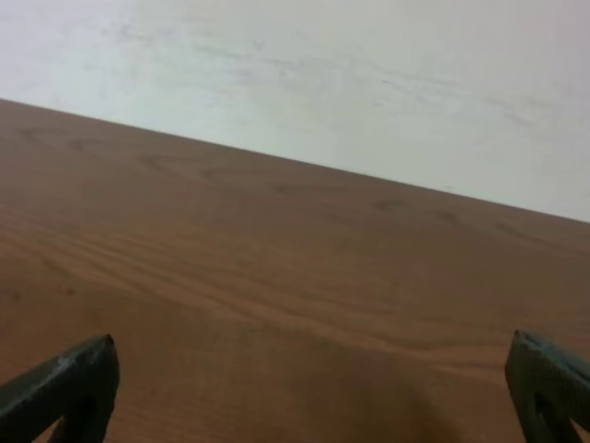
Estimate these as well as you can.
Q1. Tell me the distance between the camera and the spot at x=294, y=159. Reply in plain English.
A1. It's 61.4 cm away.

Q2. Work out which of the spot at x=134, y=278 and the spot at x=434, y=105 is closer to the camera. Reply in plain English.
A2. The spot at x=134, y=278 is closer to the camera.

Q3. Which sits further from the lens, the spot at x=204, y=192 or the spot at x=293, y=257? Reply in plain English.
A3. That would be the spot at x=204, y=192.

